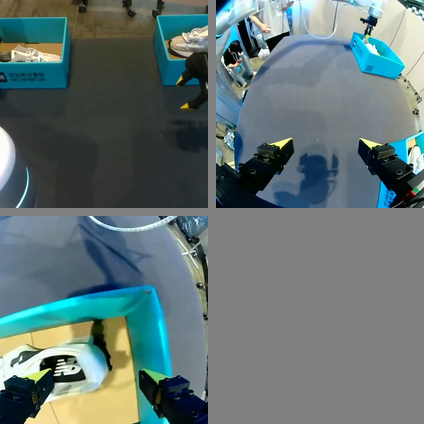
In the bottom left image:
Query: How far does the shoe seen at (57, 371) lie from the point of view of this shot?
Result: ~19.3 cm
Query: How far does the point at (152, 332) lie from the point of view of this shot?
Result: ~13.4 cm
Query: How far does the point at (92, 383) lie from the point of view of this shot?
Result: ~12.8 cm
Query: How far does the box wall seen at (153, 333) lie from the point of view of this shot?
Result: ~13.4 cm
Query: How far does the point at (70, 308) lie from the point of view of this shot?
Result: ~12.2 cm
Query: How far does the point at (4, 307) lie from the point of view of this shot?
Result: ~24.9 cm
